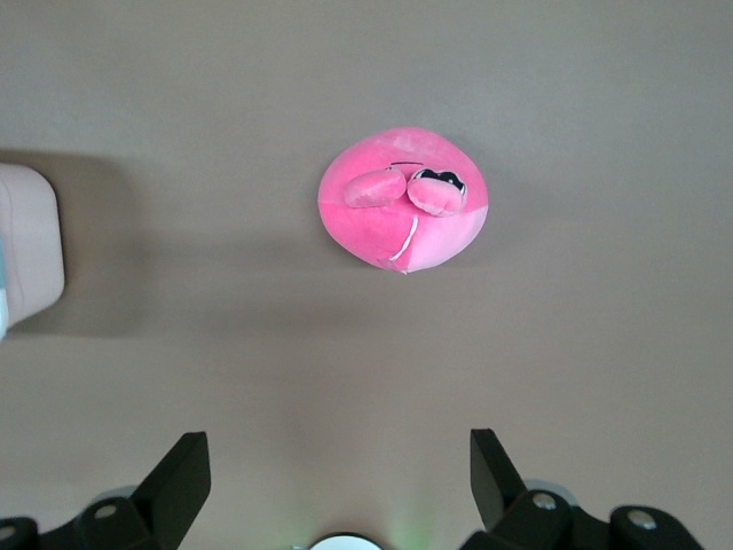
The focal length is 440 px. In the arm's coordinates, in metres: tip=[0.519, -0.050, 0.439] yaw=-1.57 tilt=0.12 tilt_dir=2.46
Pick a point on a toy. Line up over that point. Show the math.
Toy: at (403, 197)
Going straight down, the gripper lands at: (379, 268)
Offset right in the picture ≈ 0.026 m
Offset up in the picture ≈ 0.077 m
Picture right, in the arm's axes = (cos(yaw), sin(yaw)) = (cos(-1.57), sin(-1.57)) = (0.001, -1.000)
Picture up, in the arm's axes = (-sin(yaw), cos(yaw)) = (1.000, 0.001)
Move = offset right × picture right + offset up × picture up = 0.026 × (0.001, -1.000) + 0.077 × (1.000, 0.001) = (0.077, -0.026) m
Goal = tip + move = (0.519, -0.050) + (0.077, -0.026) = (0.596, -0.076) m
Distance to move = √(0.077² + (-0.026)²) = 0.081 m
Lined up before the move (within 0.02 m)? 0.081 ≥ 0.02, so no
